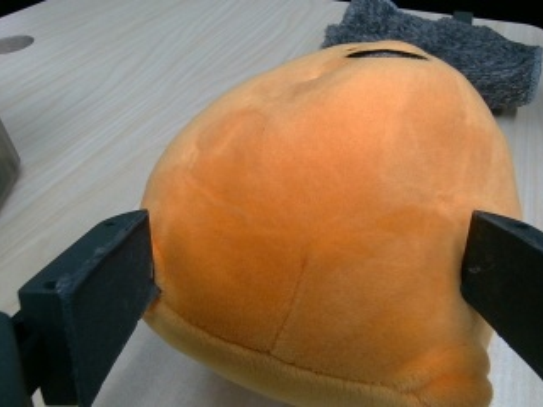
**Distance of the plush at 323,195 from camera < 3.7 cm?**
No.

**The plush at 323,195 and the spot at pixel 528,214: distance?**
17.8 cm.

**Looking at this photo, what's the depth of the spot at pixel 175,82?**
32.2 cm.

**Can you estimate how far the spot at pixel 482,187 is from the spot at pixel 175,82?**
28.5 cm.

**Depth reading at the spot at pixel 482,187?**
9.5 cm.

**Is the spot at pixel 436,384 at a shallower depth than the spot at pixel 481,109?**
Yes.

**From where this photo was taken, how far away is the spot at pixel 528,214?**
20.4 cm.

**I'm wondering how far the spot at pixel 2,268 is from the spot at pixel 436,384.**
20.7 cm.

